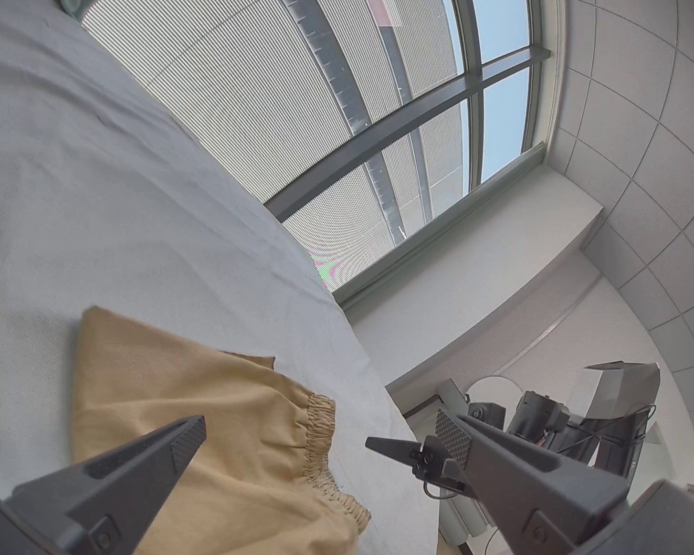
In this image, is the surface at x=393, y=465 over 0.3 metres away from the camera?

Yes.

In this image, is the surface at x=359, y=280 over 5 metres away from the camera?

No.

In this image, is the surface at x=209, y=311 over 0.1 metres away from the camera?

Yes.

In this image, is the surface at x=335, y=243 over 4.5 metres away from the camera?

No.

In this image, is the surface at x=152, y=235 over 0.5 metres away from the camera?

No.

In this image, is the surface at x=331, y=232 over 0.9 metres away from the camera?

Yes.

